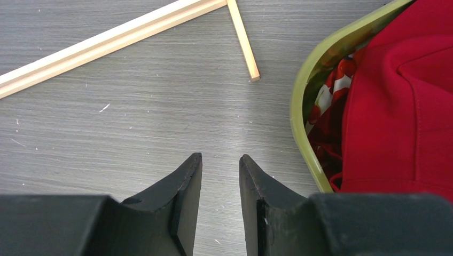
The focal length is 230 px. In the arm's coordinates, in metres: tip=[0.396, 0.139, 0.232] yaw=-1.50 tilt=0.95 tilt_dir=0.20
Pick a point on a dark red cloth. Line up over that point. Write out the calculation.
Dark red cloth: pixel (397, 146)
Spot straight below the gripper: (245, 151)
Offset right in the picture ≈ 0.116 m
Offset up in the picture ≈ 0.008 m
Picture right, in the arm's axes = (cos(yaw), sin(yaw)) = (cos(-1.50), sin(-1.50)) = (0.071, -0.997)
Picture up, in the arm's axes = (-sin(yaw), cos(yaw)) = (0.997, 0.071)
Move = offset right × picture right + offset up × picture up = 0.116 × (0.071, -0.997) + 0.008 × (0.997, 0.071) = (0.016, -0.115) m
New position = tip + move = (0.396, 0.139) + (0.016, -0.115) = (0.412, 0.024) m
Length of the move = √(0.016² + (-0.115)²) = 0.116 m
Lined up before the move (within 0.02 m)? 0.116 ≥ 0.02, so no
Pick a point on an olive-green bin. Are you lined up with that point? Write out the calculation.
Olive-green bin: pixel (337, 46)
Spot straight below the gripper: (245, 151)
Offset right in the picture ≈ 0.093 m
Offset up in the picture ≈ 0.094 m
Picture right, in the arm's axes = (cos(yaw), sin(yaw)) = (cos(-1.50), sin(-1.50)) = (0.071, -0.997)
Picture up, in the arm's axes = (-sin(yaw), cos(yaw)) = (0.997, 0.071)
Move = offset right × picture right + offset up × picture up = 0.093 × (0.071, -0.997) + 0.094 × (0.997, 0.071) = (0.100, -0.086) m
New position = tip + move = (0.396, 0.139) + (0.100, -0.086) = (0.496, 0.053) m
Length of the move = √(0.100² + (-0.086)²) = 0.132 m
Lined up (within 0.02 m)? 0.132 ≥ 0.02, so no
